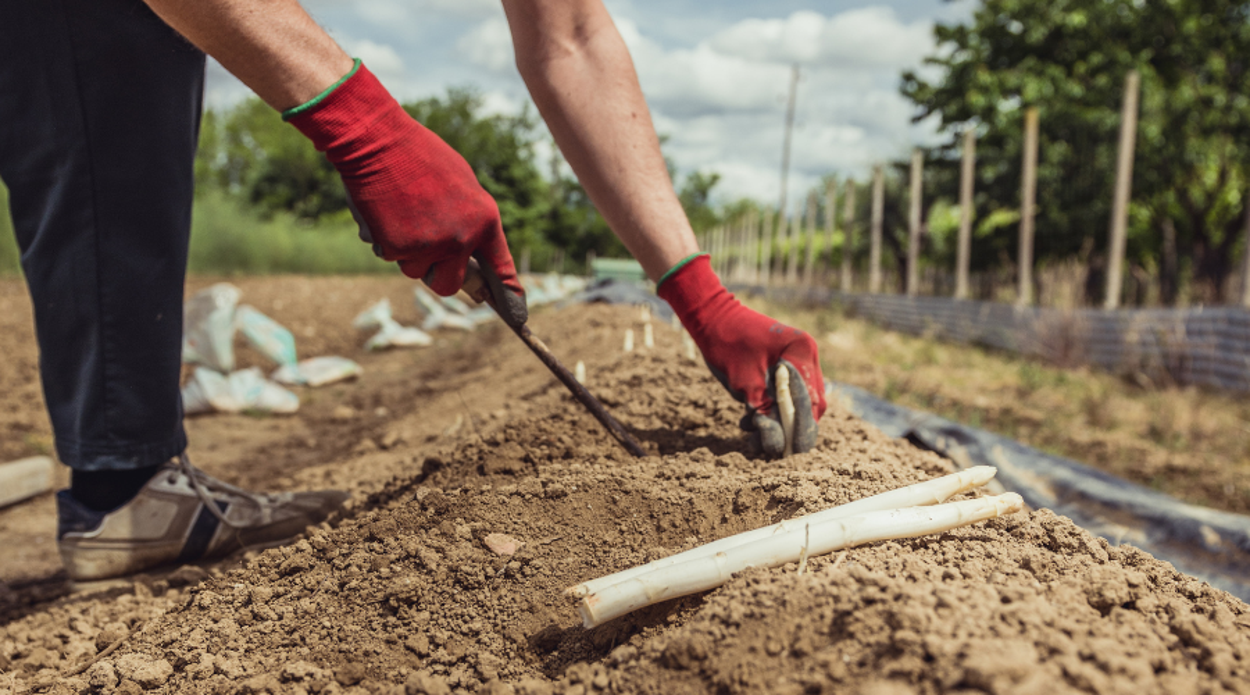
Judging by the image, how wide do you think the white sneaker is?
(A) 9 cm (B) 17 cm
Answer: A
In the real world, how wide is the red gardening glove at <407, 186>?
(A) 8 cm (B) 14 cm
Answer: A
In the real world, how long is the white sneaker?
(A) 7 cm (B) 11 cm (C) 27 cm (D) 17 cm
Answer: C
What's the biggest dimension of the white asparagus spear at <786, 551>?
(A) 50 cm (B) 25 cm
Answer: B
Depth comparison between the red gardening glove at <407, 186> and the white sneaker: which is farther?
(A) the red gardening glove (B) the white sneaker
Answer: B
